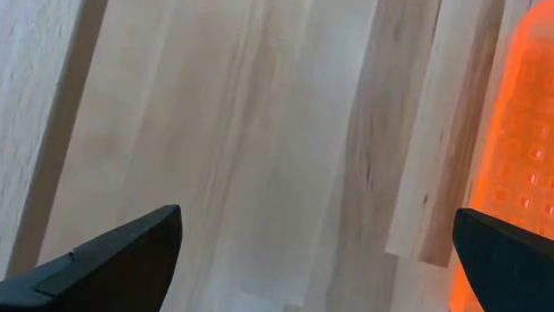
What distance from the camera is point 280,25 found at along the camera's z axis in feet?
0.823

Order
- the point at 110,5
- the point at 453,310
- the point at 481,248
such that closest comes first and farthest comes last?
the point at 481,248 < the point at 453,310 < the point at 110,5

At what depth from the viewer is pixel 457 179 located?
24.0cm

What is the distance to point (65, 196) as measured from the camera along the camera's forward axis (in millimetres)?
244

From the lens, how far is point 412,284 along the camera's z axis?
0.235 m

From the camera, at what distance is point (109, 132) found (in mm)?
247

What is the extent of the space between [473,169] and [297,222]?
12.4cm

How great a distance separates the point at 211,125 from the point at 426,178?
0.147 m

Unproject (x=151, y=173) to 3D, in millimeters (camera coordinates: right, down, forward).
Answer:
(-82, 12, 244)

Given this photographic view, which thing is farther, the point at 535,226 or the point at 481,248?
the point at 535,226

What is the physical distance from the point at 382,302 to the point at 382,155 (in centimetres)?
9.6

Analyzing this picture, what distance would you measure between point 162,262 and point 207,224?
0.492 feet

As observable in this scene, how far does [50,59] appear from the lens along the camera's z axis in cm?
9.7

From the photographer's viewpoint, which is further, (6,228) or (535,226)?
(535,226)

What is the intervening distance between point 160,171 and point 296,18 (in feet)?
0.448

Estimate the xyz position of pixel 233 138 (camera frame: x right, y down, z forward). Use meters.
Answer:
(-0.028, -0.012, 0.245)

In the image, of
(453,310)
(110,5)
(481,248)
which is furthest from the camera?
(110,5)

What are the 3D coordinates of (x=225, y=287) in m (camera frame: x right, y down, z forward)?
(-0.033, 0.085, 0.237)

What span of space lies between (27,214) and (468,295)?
0.245 meters

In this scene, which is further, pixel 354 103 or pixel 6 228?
pixel 354 103

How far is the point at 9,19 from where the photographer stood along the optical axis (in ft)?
0.319

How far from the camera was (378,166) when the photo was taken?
0.242m

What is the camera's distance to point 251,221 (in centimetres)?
24.1
